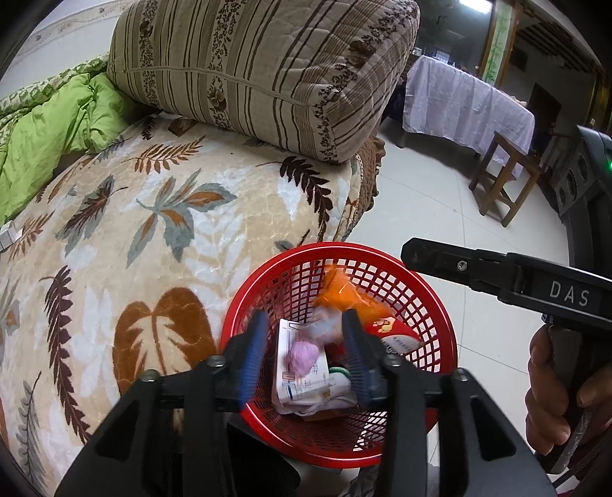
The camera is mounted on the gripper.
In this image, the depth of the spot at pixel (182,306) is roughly 18.9cm.
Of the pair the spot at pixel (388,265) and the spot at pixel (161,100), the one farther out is the spot at pixel (161,100).
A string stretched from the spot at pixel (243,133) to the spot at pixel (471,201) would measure 143.8cm.
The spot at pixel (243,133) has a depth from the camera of 40.8cm.
